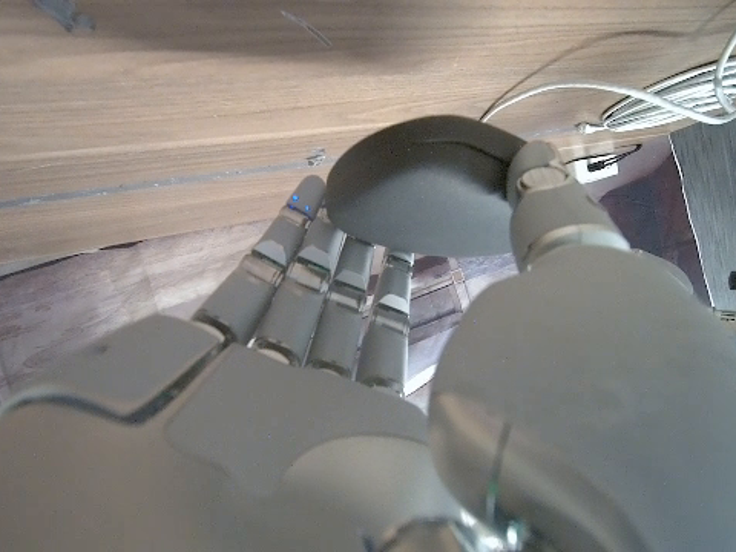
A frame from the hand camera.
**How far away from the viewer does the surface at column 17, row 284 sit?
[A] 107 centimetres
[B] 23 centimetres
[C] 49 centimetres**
C

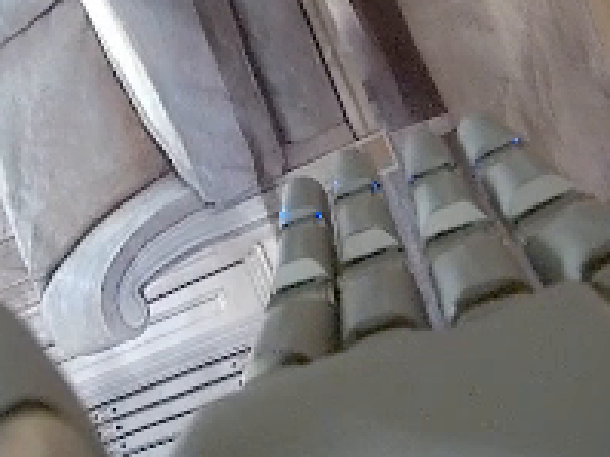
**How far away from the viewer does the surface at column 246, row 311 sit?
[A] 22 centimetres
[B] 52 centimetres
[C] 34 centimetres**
B

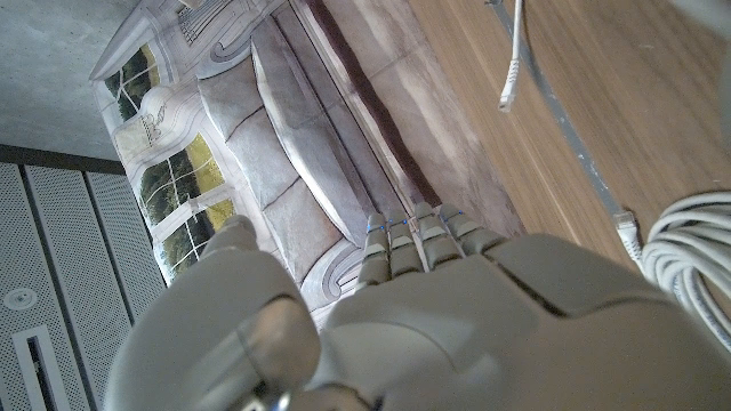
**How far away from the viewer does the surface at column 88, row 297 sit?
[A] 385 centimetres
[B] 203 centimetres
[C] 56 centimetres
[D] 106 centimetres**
D

